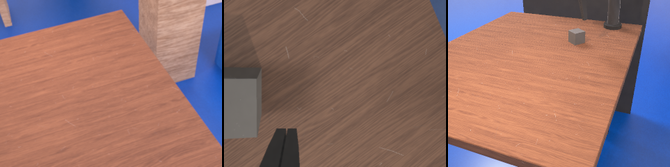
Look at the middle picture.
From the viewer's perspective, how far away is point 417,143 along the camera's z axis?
0.279 meters

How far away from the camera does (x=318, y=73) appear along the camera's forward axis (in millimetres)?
209

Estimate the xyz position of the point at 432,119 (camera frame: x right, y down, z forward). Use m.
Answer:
(0.130, 0.048, 0.277)

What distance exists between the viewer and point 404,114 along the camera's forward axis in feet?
0.853

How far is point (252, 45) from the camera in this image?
0.178m

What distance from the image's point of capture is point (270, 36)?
18.1cm

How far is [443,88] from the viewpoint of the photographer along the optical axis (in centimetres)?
26.9

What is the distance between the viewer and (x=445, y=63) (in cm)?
26.0

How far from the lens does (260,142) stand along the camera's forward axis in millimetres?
207

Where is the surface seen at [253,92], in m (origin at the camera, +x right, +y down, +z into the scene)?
(-0.067, 0.007, 0.141)

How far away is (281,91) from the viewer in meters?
0.200
